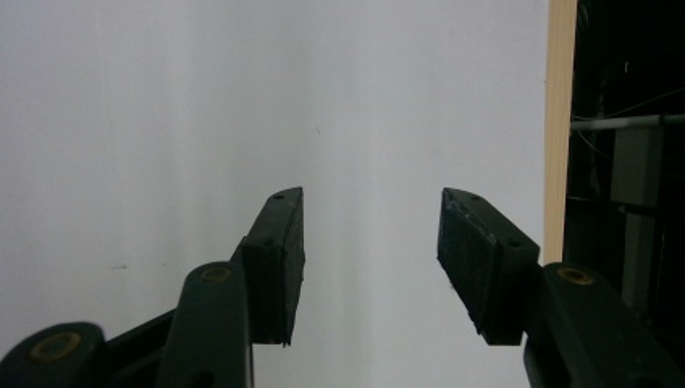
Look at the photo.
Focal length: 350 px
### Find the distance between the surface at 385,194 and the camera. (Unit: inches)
10.0 in.

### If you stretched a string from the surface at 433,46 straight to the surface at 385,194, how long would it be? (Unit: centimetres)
12.1 cm.

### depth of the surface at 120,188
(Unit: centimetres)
16.6 cm.

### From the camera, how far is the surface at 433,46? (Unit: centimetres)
26.7 cm.

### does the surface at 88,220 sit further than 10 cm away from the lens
Yes.

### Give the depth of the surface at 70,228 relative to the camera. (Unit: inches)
6.2 in.

